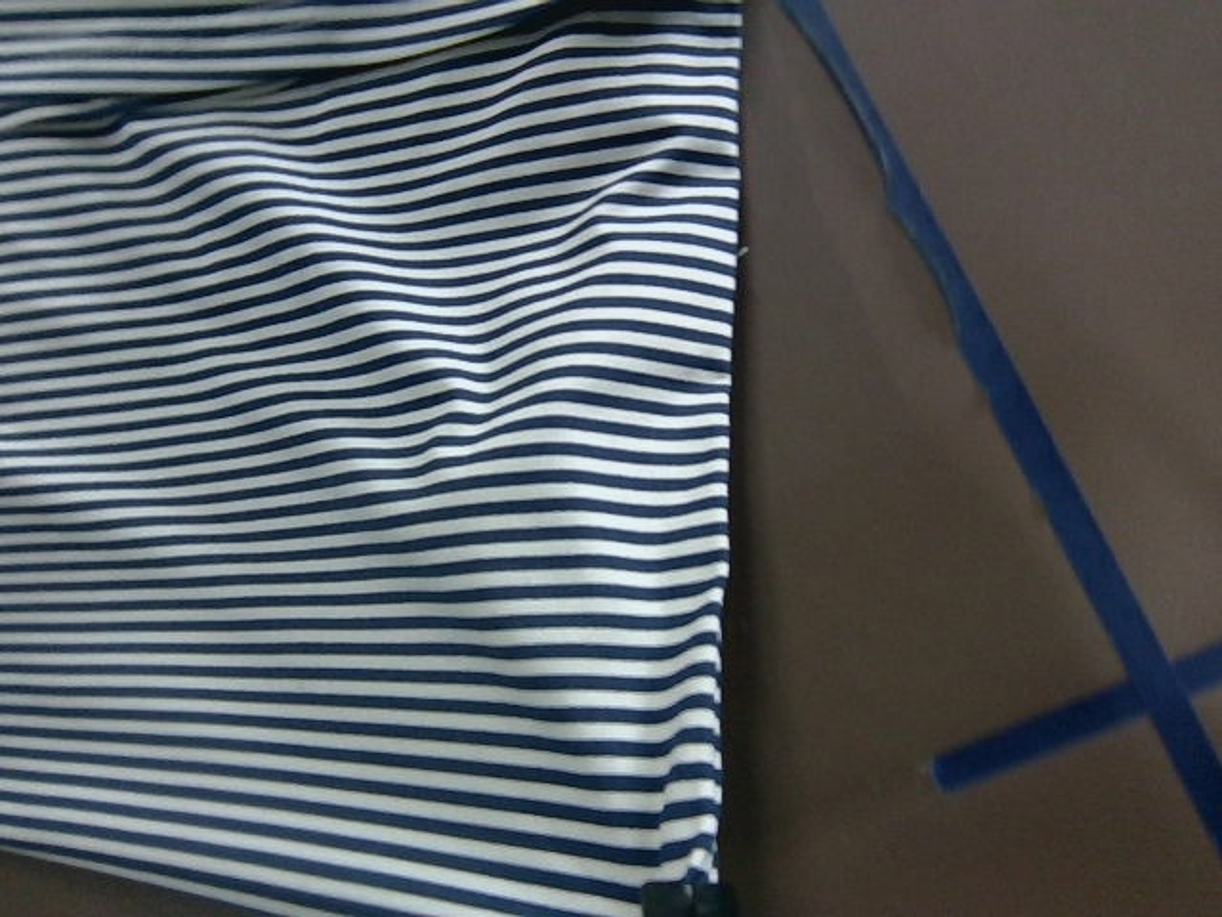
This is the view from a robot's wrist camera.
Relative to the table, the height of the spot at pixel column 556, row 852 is 2.3 centimetres.
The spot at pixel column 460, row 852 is 2.2 centimetres above the table.
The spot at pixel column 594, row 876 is 2.6 centimetres above the table.
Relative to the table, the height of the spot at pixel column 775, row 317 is 0.0 centimetres.
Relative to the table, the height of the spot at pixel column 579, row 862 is 2.5 centimetres.
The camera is 24.1 centimetres above the table.
